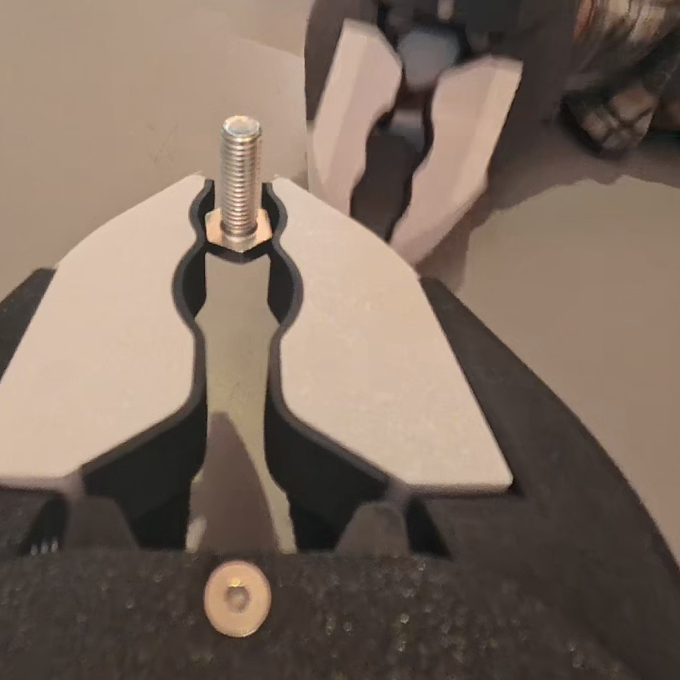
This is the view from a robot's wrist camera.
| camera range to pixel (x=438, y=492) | 2.8 inches. |
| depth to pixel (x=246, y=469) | 7.8 inches. |
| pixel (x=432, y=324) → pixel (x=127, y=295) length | 1.9 inches. |
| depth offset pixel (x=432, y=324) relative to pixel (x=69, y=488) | 1.1 inches. |
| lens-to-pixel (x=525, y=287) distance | 10.7 inches. |
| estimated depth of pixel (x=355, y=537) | 2.5 inches. |
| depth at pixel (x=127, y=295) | 3.3 inches. |
